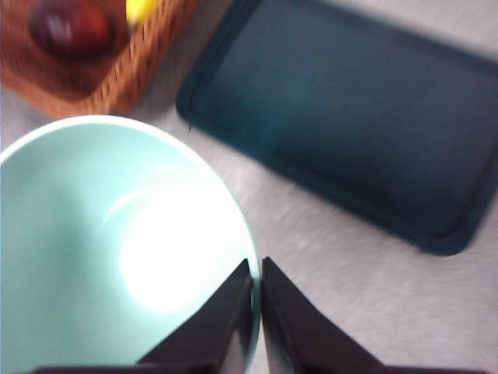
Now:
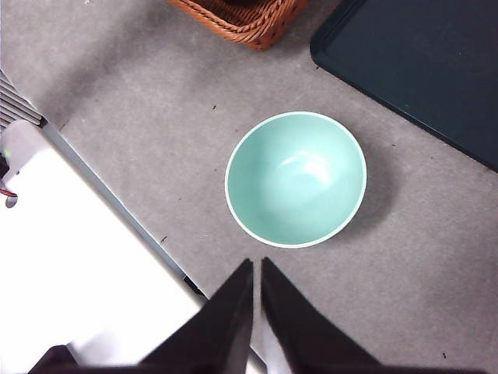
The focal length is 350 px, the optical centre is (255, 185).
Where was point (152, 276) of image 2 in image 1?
out of view
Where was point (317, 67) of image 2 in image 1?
[189, 129]
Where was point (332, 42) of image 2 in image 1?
[201, 97]
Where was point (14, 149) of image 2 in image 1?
out of view
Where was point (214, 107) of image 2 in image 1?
hidden
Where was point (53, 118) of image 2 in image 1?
out of view
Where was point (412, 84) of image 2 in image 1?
[294, 141]
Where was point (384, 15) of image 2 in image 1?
[254, 59]
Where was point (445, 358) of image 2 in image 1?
out of view
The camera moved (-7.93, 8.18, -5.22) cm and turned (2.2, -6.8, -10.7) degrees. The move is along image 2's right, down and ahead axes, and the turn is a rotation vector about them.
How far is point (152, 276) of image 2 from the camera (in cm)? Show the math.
In image 1: out of view, so can't triangulate
Estimated depth ≈ 36.2 cm
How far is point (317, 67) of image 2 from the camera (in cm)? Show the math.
In image 1: (189, 129)
Lens distortion: small
Corrected for the turn = (189, 129) rotated by (-2.2, 6.8, 10.7) degrees = (241, 136)
Parallax in x = 241 - 317 = -76 px
Pixels from centre = 241 - 255 = -14 px
Depth = (focal length * move right - pixels from centre * move ahead) / parallax = (350 * (-7.93) - (-14) * (-5.22)) / (-76) = (-2775.5 - 73.08) / (-76) = -2848.58 / (-76) = 37.5 cm
